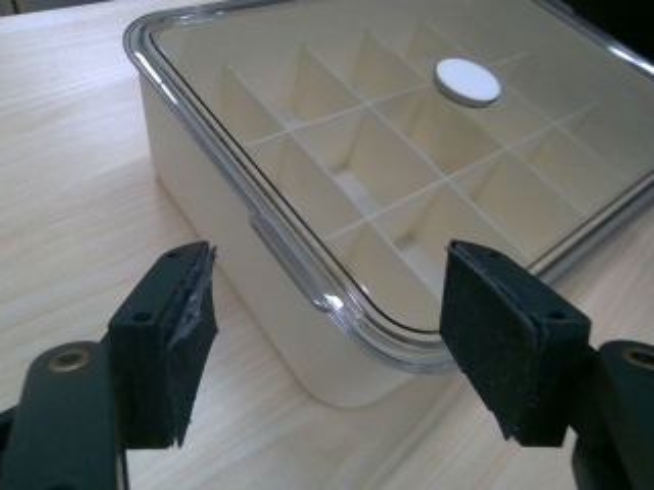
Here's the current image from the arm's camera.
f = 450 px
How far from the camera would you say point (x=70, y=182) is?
23.0 centimeters
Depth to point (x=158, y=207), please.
23.6 centimeters
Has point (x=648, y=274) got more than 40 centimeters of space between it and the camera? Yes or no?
no
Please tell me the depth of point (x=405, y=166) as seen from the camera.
25.3 centimeters
